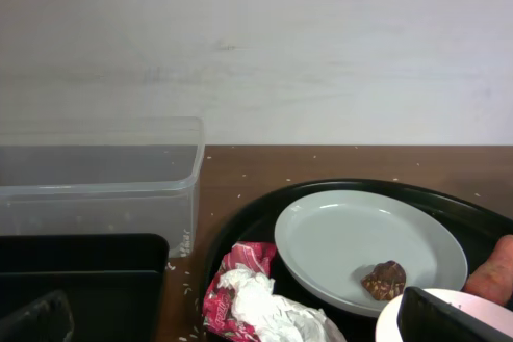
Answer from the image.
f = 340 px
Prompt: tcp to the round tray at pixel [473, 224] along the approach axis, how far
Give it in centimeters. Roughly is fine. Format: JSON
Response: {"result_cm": 27}

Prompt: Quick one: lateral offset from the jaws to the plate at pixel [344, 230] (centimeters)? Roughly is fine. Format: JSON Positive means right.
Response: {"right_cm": 12}

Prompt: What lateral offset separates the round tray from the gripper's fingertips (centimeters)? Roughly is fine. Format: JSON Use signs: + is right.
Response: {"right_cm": 28}

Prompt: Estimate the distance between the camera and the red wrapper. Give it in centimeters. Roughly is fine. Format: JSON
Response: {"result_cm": 33}

